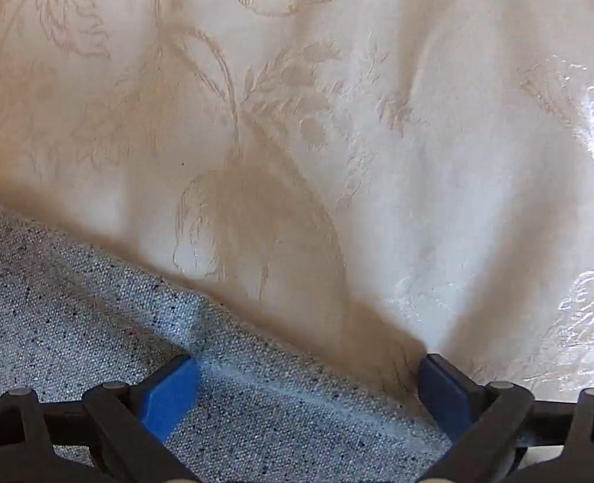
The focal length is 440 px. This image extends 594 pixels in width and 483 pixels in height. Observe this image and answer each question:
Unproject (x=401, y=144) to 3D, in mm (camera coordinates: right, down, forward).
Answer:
(35, -33, 143)

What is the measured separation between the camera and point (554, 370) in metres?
0.128

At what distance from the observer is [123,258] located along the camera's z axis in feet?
0.458

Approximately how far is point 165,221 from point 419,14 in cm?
12.2

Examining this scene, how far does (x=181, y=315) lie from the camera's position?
131mm

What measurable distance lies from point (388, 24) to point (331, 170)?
6.4cm

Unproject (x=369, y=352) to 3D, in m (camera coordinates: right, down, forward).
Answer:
(0.023, 0.036, 0.136)

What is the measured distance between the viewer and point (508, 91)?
0.142 m

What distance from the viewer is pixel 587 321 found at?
0.427 ft

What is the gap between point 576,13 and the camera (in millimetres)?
147

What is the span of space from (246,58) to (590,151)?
0.451 ft

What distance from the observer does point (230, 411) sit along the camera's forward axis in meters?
0.130

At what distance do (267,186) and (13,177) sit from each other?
105mm

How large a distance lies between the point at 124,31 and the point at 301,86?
79 mm

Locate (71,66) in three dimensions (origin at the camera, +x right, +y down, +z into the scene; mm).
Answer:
(-94, -74, 152)

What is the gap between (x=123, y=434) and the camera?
7.4 cm

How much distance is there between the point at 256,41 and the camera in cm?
14.9

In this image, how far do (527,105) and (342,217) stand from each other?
8.5cm
